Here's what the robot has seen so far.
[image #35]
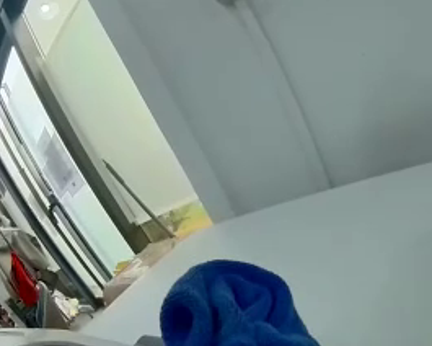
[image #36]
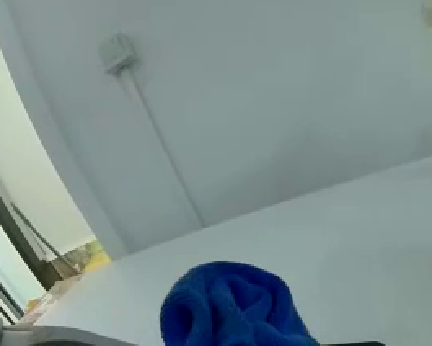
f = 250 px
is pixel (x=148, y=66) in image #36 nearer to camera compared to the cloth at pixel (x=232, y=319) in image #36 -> no
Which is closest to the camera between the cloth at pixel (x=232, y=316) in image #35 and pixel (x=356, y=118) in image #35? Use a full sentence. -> Out of the cloth at pixel (x=232, y=316) in image #35 and pixel (x=356, y=118) in image #35, closest to the camera is the cloth at pixel (x=232, y=316) in image #35.
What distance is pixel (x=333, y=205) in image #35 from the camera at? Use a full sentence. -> Pixel (x=333, y=205) in image #35 lies at roughly 14.9 inches from the camera.
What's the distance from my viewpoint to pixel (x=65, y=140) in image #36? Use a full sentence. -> As far as I can tell, pixel (x=65, y=140) in image #36 is 28.9 inches from the camera.
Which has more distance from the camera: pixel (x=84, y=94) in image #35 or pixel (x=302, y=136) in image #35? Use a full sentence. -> Of pixel (x=302, y=136) in image #35 and pixel (x=84, y=94) in image #35, the more distant from the viewpoint is pixel (x=84, y=94) in image #35.
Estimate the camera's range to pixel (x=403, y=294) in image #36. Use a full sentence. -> The camera depth at pixel (x=403, y=294) in image #36 is 5.9 inches.
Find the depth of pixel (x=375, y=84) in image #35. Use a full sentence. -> Looking through the camera, pixel (x=375, y=84) in image #35 is about 18.2 inches away.
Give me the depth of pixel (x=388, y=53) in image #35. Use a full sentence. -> Pixel (x=388, y=53) in image #35 has a depth from the camera of 17.0 inches.
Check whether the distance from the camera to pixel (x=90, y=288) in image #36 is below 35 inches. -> yes
